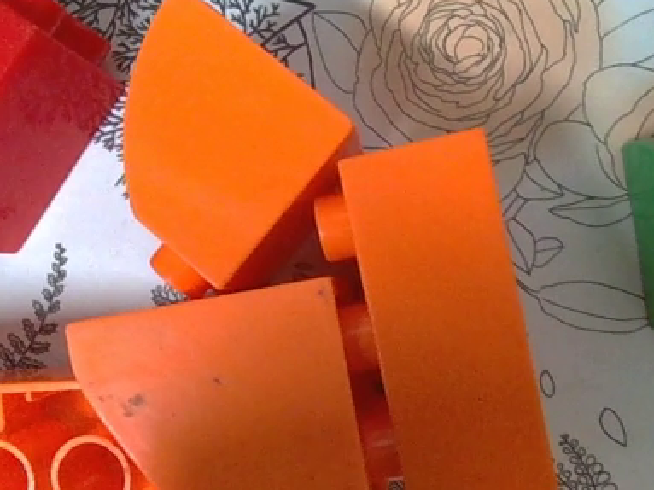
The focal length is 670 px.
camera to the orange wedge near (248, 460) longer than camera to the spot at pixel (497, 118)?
nope

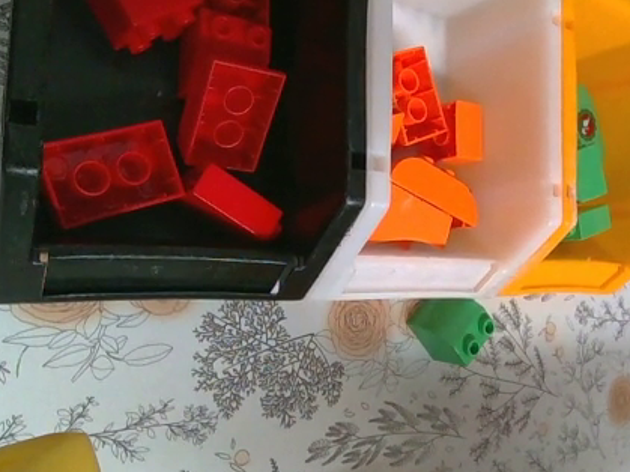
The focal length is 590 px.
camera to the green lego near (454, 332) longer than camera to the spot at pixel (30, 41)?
yep

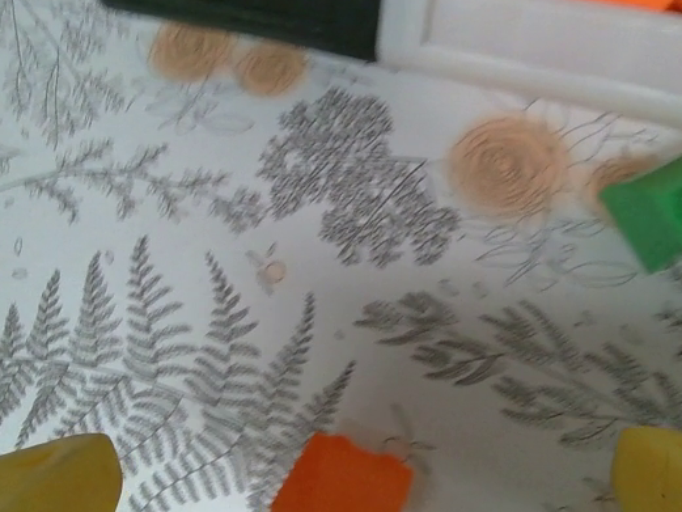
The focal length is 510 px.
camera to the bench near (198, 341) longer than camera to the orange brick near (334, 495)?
yep

